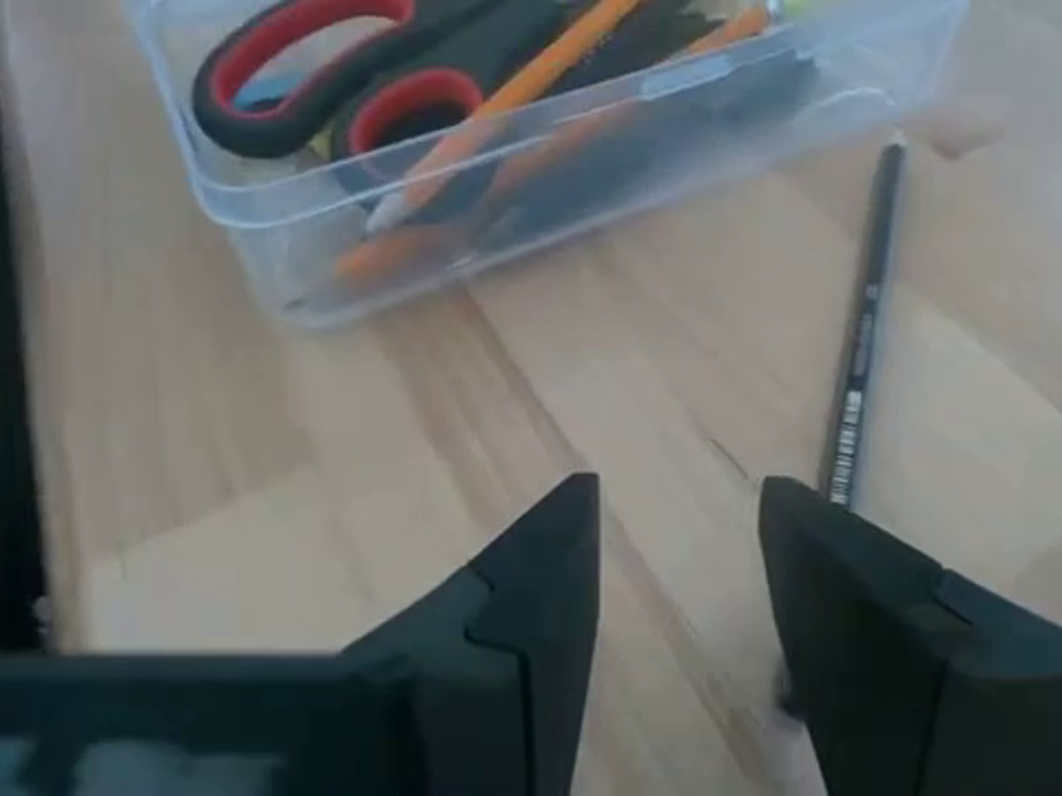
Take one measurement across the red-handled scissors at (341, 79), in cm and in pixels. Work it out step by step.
True span ≈ 7.8 cm
Opposite edges: (195, 79), (505, 79)
Span in pixels = 505 − 195 = 310 px
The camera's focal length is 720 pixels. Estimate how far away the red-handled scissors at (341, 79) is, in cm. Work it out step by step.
Distance from the camera = focal length × true span ÷ span in pixels = 720 × 7.8 ÷ 310 = 18.1 cm
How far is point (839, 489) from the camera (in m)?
0.14
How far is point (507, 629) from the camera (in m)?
0.06
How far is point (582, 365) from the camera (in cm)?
16.0
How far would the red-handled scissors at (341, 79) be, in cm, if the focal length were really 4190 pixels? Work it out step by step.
Distance from the camera = focal length × true span ÷ span in pixels = 4190 × 7.8 ÷ 310 = 105.4 cm
